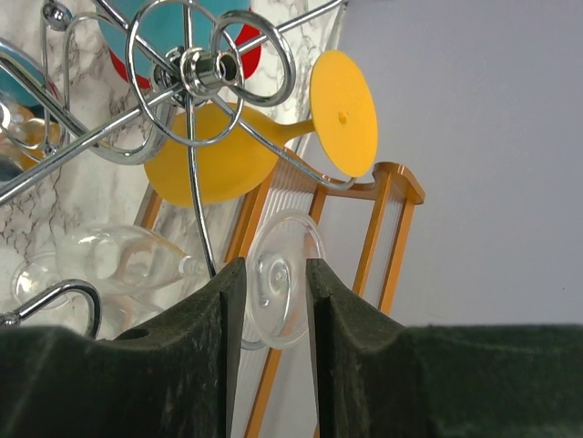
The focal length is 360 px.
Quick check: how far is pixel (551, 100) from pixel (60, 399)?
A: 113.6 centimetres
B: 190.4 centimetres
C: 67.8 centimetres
C
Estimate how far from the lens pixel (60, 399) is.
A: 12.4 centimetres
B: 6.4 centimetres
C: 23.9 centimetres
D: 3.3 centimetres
D
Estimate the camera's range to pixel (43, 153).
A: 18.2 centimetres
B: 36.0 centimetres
B
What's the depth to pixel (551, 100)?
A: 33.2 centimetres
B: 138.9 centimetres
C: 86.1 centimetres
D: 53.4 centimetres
D
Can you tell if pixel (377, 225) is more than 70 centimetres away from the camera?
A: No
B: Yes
A
